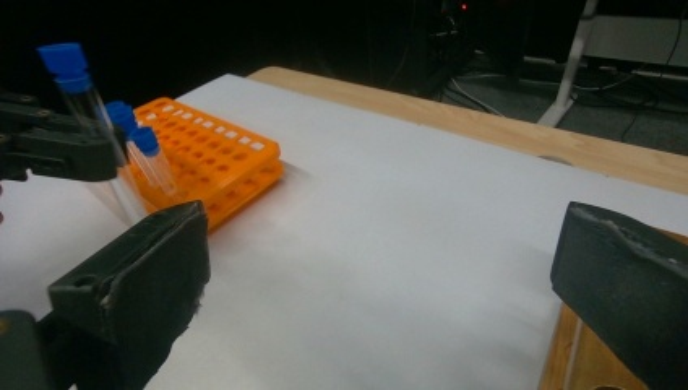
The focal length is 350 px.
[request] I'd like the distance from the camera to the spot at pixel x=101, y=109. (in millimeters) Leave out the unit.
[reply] 182
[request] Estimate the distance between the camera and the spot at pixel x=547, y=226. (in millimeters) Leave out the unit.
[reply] 290
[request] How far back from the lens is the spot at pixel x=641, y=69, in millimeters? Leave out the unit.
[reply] 1601
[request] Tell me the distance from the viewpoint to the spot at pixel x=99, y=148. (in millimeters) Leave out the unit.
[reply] 181
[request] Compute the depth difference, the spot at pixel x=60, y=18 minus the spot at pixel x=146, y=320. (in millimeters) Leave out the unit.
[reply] 792
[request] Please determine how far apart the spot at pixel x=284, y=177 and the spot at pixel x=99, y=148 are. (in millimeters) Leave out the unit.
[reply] 214
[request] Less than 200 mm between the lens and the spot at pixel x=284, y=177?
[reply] no
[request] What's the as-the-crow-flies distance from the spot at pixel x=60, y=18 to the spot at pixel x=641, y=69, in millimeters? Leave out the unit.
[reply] 2195
